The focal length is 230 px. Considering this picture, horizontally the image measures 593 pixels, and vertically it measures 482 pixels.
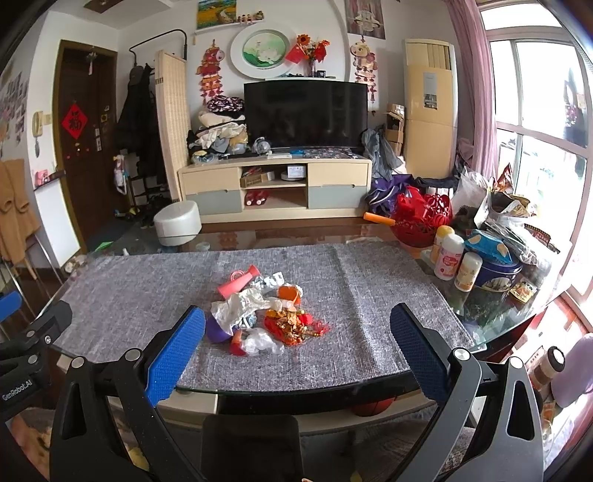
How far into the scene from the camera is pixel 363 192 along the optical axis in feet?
5.519

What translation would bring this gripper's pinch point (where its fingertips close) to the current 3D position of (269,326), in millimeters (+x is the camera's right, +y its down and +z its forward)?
(-44, 96, 220)

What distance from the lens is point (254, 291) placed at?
371 mm

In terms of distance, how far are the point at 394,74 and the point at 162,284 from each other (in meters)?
2.452

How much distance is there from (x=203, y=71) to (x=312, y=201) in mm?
1638

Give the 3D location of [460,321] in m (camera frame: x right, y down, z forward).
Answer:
(0.323, 0.152, 0.344)

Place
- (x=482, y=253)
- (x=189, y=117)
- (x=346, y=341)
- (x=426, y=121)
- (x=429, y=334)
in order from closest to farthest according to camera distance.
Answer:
(x=429, y=334), (x=346, y=341), (x=482, y=253), (x=426, y=121), (x=189, y=117)

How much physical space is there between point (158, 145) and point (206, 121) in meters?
0.539

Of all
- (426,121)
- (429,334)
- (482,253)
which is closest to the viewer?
(429,334)

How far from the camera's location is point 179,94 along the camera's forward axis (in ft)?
4.641

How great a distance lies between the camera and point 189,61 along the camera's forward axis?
1469 mm

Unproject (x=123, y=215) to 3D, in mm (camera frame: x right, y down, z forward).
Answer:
(-1847, -300, 1925)

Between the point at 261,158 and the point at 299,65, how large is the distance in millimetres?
1015

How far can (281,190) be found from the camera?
1.924m

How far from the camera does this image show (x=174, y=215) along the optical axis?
1322mm

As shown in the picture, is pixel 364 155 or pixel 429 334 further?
pixel 364 155

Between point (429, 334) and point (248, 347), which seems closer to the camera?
point (429, 334)

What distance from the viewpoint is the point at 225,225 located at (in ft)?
5.637

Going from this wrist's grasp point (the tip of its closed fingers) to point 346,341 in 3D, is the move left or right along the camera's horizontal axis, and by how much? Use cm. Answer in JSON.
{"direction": "right", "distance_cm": 8.3}

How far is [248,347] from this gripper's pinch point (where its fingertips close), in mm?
232

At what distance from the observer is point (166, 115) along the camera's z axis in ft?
4.153

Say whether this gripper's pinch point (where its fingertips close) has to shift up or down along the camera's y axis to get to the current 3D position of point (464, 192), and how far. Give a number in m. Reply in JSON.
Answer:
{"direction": "up", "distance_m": 0.210}

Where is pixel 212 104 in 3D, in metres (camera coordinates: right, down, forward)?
(-0.706, -1.191, 1.586)

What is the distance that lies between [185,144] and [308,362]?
6.325 feet

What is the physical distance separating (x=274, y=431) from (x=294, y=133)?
6.520 ft

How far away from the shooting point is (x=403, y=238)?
59.4cm

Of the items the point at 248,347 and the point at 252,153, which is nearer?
the point at 248,347
